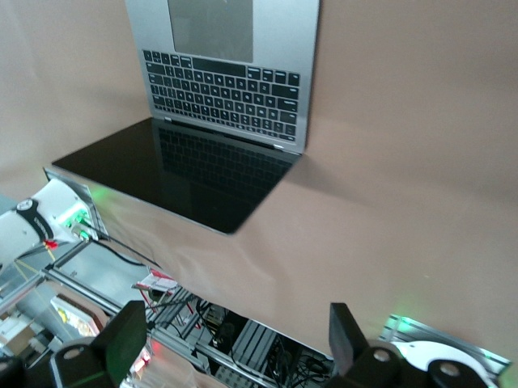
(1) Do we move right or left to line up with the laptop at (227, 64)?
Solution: left
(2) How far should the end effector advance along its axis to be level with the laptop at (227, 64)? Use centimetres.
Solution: ~30.8 centimetres
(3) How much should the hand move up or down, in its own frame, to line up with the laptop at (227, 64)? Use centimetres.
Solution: up 21.3 centimetres
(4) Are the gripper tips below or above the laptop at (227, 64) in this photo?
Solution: below
